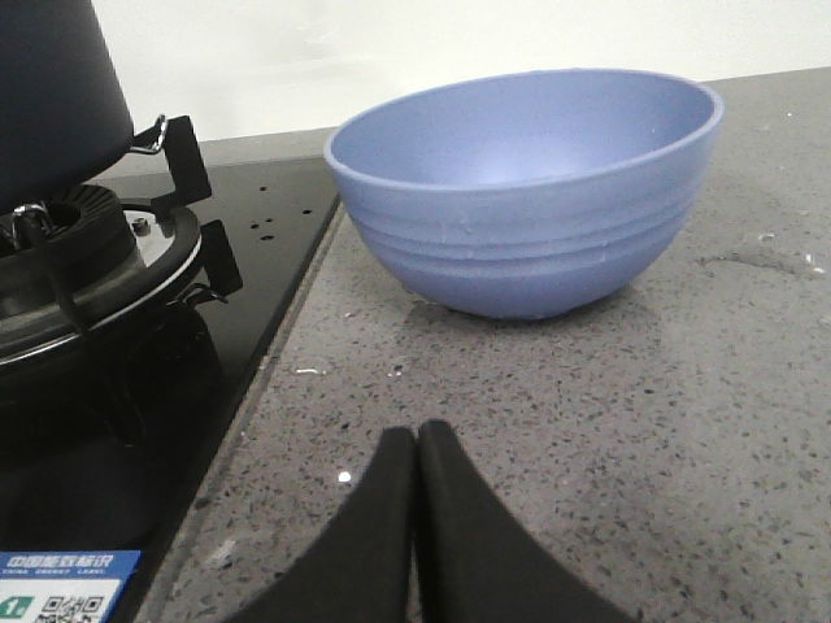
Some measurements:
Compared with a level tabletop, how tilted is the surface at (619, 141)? about 71 deg
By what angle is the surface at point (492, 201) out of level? about 84 deg
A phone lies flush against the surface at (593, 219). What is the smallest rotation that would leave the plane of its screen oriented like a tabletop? about 78 deg
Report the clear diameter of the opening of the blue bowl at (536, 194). about 6 inches
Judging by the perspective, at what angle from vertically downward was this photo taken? about 59 deg
